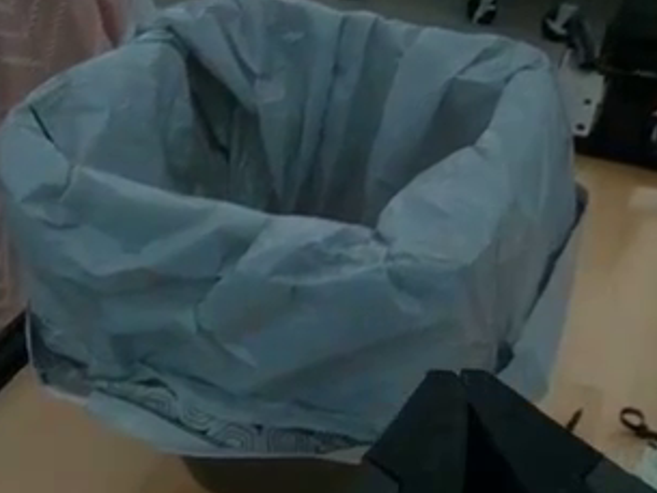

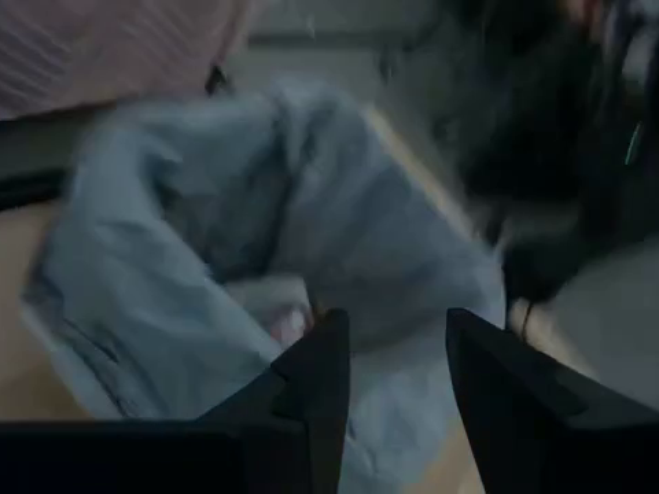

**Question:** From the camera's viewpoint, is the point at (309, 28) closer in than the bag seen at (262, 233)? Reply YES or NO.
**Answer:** NO

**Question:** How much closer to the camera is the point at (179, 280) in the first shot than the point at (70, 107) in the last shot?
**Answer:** 98.9 cm

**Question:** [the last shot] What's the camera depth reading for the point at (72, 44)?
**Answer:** 105.7 cm

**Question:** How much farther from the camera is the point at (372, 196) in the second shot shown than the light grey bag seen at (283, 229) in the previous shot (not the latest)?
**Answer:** 9.9 cm

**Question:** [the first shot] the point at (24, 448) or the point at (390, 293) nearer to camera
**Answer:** the point at (390, 293)

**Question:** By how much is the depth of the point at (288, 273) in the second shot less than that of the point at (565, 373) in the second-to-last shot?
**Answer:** 11.7 cm

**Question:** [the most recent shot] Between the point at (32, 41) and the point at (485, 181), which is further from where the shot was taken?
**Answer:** the point at (32, 41)

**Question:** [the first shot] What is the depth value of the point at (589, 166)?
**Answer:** 67.4 cm

